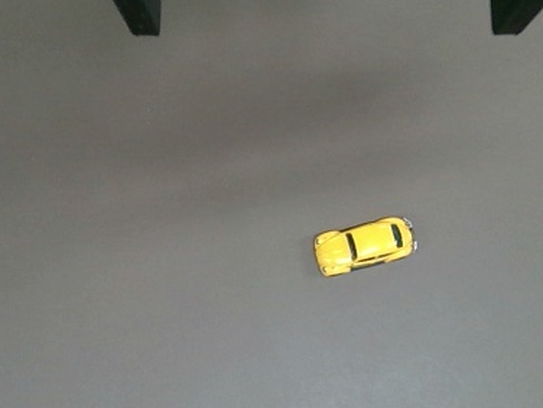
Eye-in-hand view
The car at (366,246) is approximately 45 mm in width.
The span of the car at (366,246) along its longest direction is 109 mm.
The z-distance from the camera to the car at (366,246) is 593 mm.
